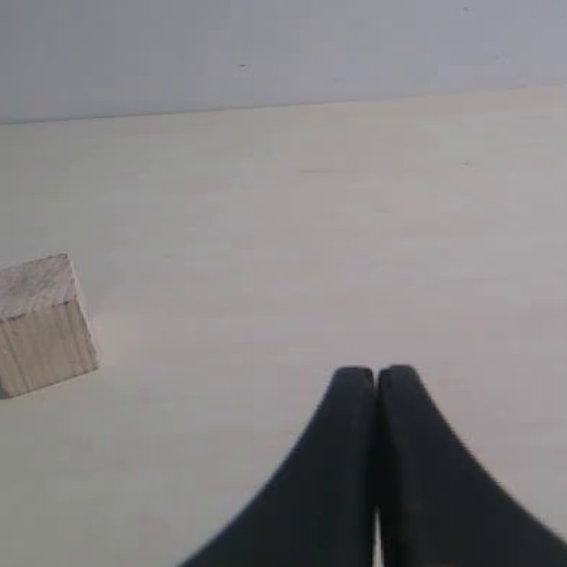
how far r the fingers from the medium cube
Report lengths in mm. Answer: 304
